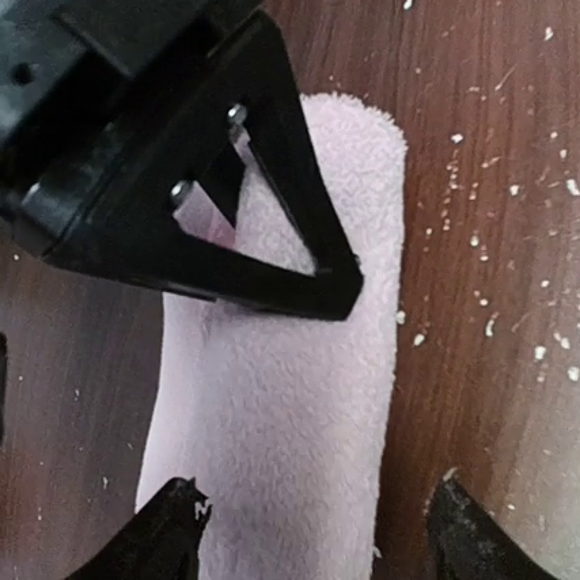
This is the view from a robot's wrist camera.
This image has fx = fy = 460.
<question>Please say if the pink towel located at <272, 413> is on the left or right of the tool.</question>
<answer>left</answer>
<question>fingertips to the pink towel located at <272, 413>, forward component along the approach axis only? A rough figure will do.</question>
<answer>0.03 meters</answer>
